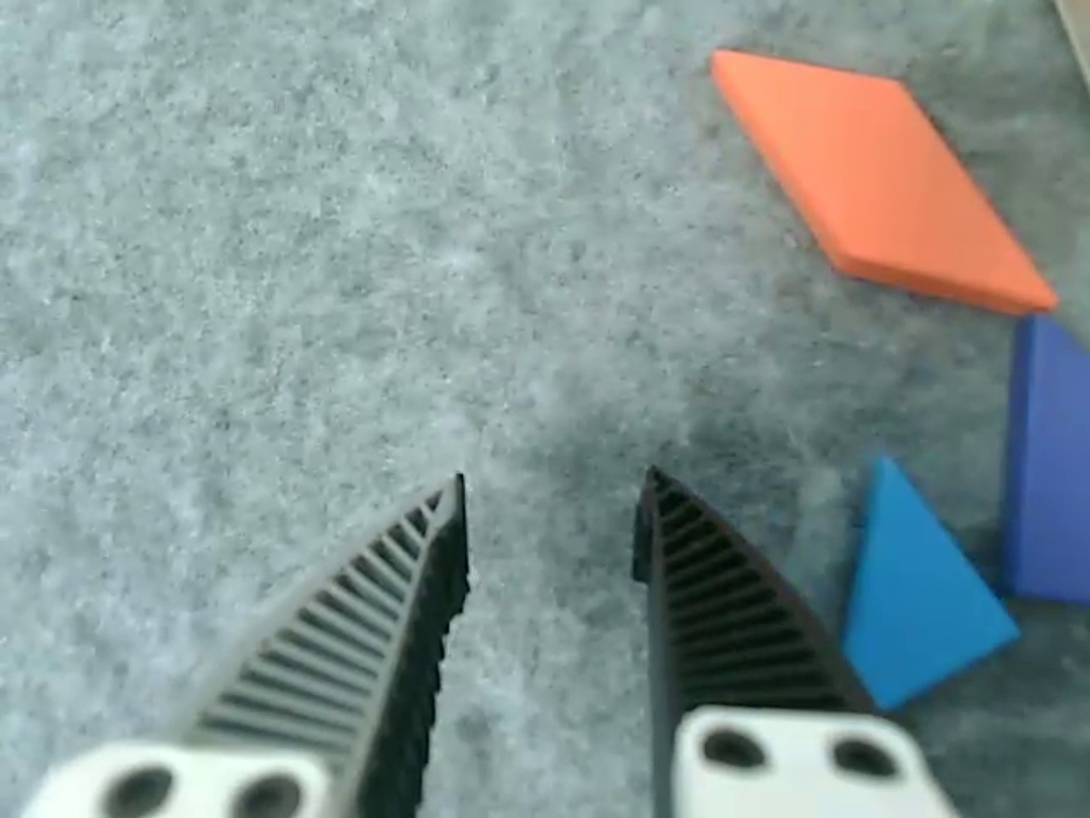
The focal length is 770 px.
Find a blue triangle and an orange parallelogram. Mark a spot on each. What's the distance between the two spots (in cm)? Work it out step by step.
Blue triangle: pixel (925, 617), depth ~ 12.6 cm
Orange parallelogram: pixel (879, 188), depth ~ 13.5 cm
Difference in the image plane ~ 7.3 cm
Depth difference = 13.5 - 12.6 = 0.9 cm
Straight-line distance = sqrt(difference in the image plane**2 + depth difference**2) = sqrt(7.3**2 + 0.9**2) = 7.4 cm
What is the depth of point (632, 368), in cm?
15.1
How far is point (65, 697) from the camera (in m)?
0.169
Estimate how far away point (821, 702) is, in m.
0.083
